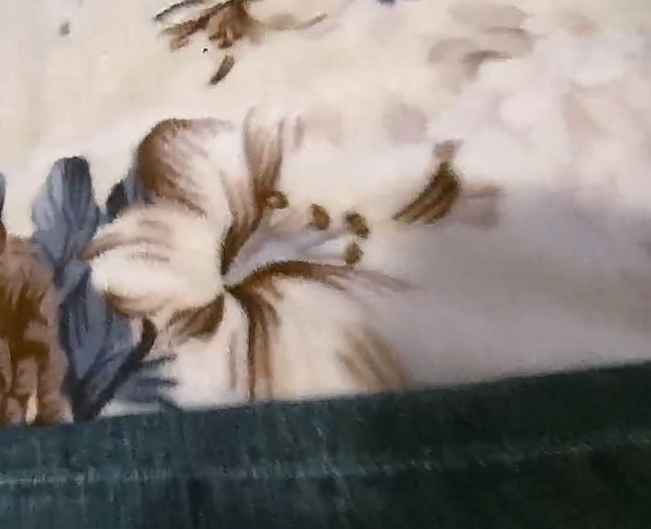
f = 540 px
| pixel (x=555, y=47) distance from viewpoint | 17.1 centimetres |
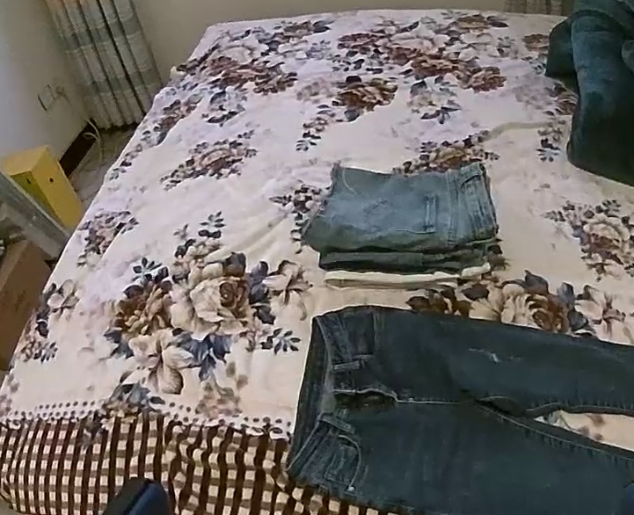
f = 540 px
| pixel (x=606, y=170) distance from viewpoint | 108.8 centimetres |
